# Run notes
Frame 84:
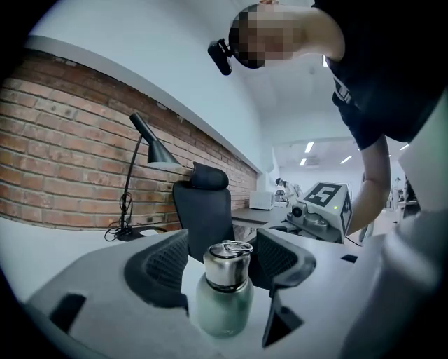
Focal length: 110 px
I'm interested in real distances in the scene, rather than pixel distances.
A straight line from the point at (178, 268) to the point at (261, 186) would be 216.9 cm long.
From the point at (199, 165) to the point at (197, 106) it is 38.6 cm.
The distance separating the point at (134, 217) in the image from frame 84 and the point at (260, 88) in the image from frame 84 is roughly 270.5 cm.
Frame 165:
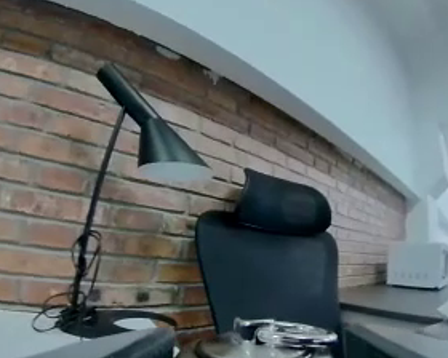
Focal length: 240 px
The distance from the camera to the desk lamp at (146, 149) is 44.9 cm.
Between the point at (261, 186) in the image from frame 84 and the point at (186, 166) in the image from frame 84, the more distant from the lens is the point at (261, 186) in the image from frame 84.
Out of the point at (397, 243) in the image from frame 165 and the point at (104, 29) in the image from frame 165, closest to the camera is the point at (104, 29) in the image from frame 165.
